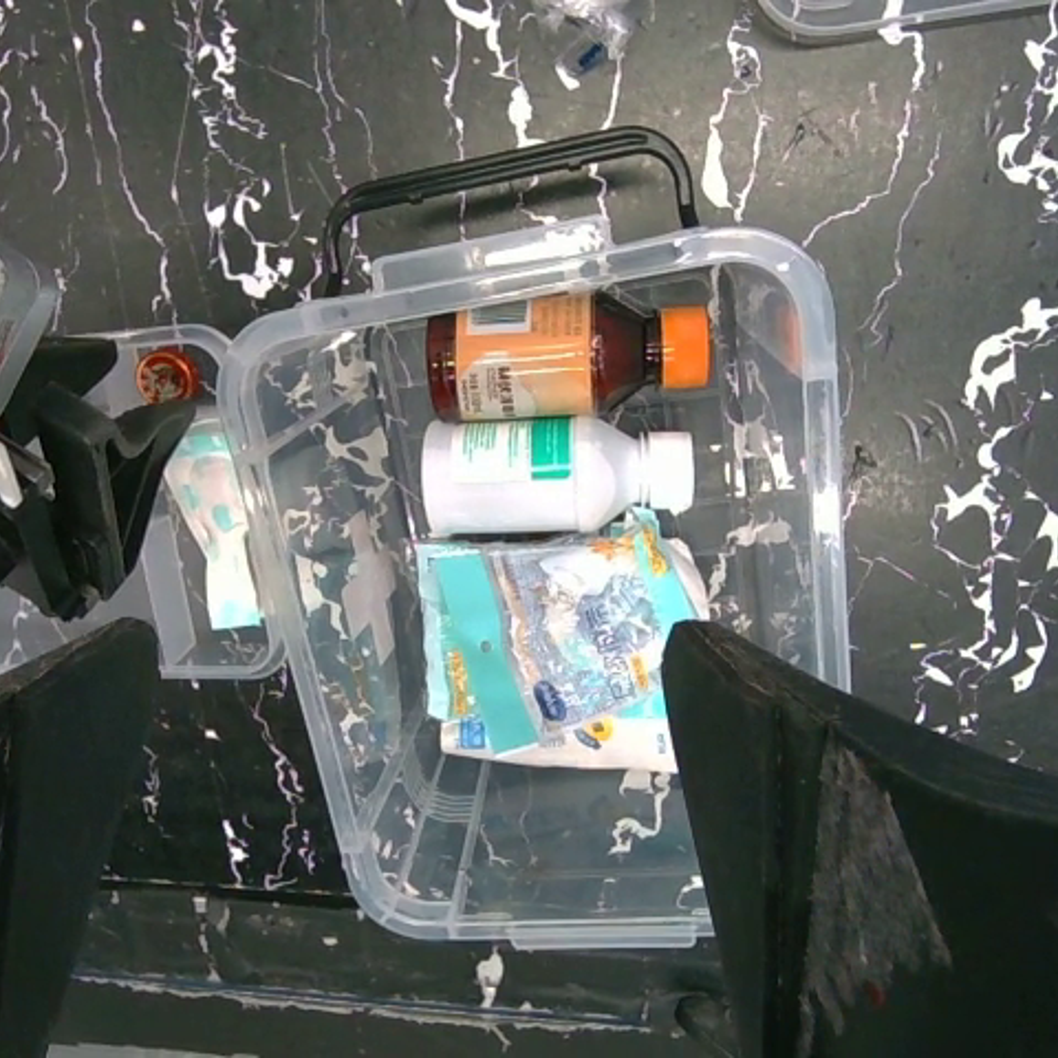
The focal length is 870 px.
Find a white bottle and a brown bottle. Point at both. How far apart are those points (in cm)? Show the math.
White bottle: pixel (525, 474), depth: about 31.7 cm
Brown bottle: pixel (565, 353), depth: about 30.0 cm
Offset across the image: about 4.2 cm
Depth offset = 31.7 - 30.0 = 1.7 cm
Straight-line distance = sqrt(offset across the image^2 + depth offset^2) = sqrt(4.2^2 + 1.7^2) = 4.5 cm
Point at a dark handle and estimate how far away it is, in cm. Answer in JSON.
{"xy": [609, 144], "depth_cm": 24.3}
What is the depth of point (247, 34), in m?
0.325
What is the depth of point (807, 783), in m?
0.094
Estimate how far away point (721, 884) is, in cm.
12.1
